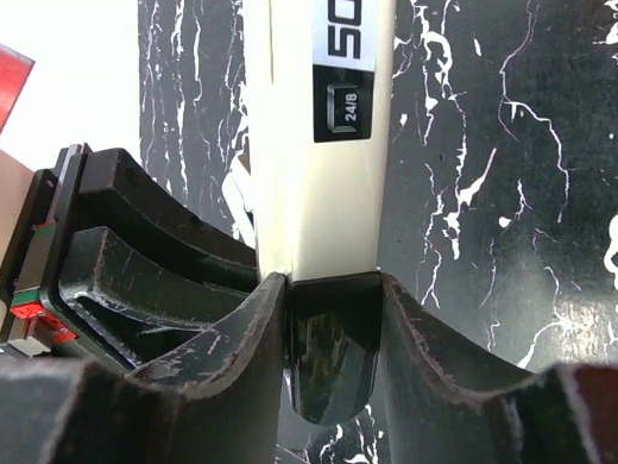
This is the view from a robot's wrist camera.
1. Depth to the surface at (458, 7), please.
It's 25.3 cm away.
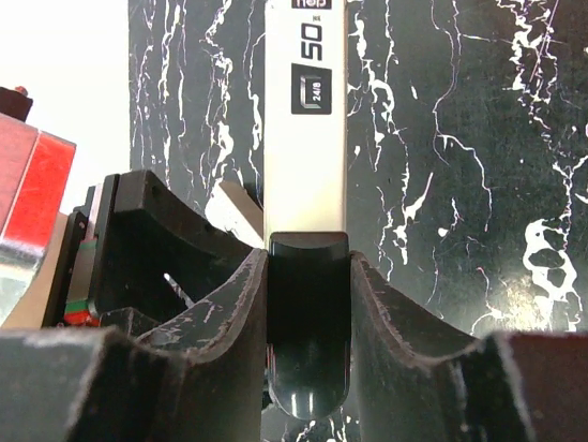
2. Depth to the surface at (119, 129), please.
It's 63.5 cm away.
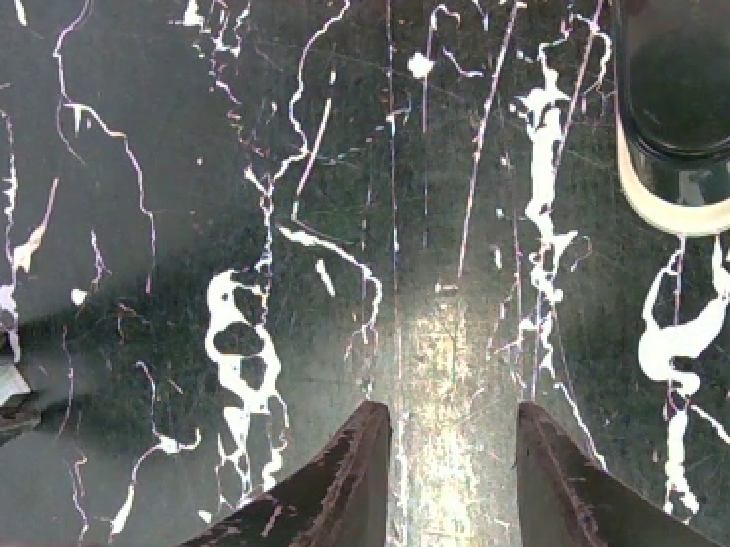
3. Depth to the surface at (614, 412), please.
It's 19.3 cm away.
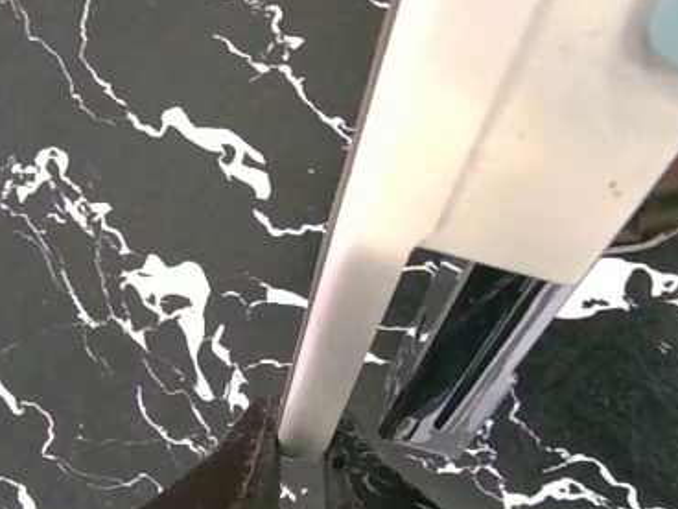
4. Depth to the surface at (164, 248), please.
It's 25.9 cm away.
